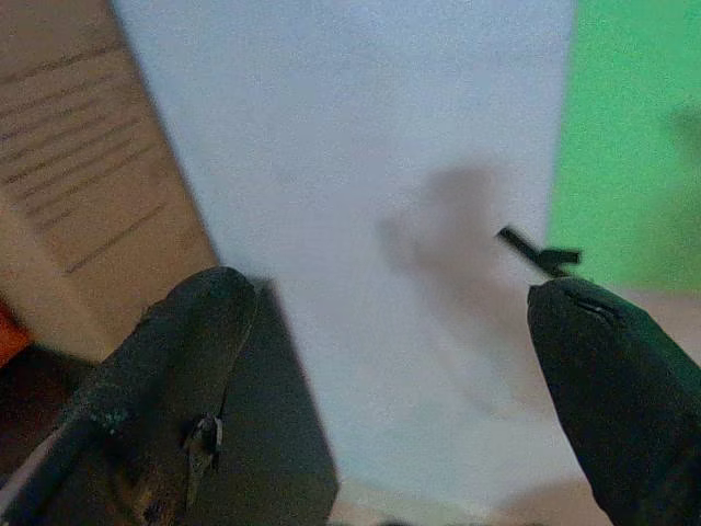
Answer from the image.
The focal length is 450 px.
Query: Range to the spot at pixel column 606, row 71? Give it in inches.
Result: About 11.7 in.
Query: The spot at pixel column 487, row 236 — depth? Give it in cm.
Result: About 40.9 cm.
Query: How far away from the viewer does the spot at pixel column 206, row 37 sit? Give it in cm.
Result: About 38.6 cm.
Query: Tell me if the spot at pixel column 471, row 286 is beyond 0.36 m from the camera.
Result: Yes.
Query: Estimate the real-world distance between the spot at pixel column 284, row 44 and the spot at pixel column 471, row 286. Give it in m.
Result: About 0.284 m.
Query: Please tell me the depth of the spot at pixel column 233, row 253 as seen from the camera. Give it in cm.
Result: About 54.8 cm.
